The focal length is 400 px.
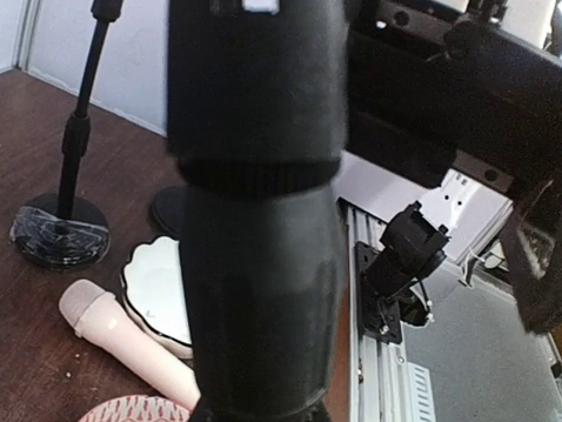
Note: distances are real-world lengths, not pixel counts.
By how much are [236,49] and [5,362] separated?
1.137 feet

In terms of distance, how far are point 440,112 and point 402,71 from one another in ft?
0.064

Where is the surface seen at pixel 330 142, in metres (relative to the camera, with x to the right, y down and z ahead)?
(0.006, -0.007, 0.043)

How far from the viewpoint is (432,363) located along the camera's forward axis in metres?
0.506

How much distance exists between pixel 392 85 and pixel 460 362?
21.40 inches

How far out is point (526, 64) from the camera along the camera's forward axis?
103 mm

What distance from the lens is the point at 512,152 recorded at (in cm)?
12.3

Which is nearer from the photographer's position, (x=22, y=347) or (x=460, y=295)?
(x=22, y=347)

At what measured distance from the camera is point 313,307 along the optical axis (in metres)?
0.050

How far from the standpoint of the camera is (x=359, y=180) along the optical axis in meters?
0.743

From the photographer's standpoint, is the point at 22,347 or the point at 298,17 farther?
the point at 22,347

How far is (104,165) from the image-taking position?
20.53 inches

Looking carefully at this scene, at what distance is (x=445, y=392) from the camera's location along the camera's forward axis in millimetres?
471

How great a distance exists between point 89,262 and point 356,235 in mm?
452

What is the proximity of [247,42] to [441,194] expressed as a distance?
48.8cm

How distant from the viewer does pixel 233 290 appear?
47 millimetres

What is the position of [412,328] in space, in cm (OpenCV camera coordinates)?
(19.5, 17.3, 54.9)

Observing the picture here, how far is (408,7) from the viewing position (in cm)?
11.9

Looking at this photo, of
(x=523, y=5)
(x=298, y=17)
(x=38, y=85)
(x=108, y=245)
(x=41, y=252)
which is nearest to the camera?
(x=298, y=17)

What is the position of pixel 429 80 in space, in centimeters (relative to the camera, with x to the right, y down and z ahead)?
(5.0, -4.3, 12.2)

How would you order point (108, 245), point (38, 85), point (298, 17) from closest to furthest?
1. point (298, 17)
2. point (108, 245)
3. point (38, 85)

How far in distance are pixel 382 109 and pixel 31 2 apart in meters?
0.775
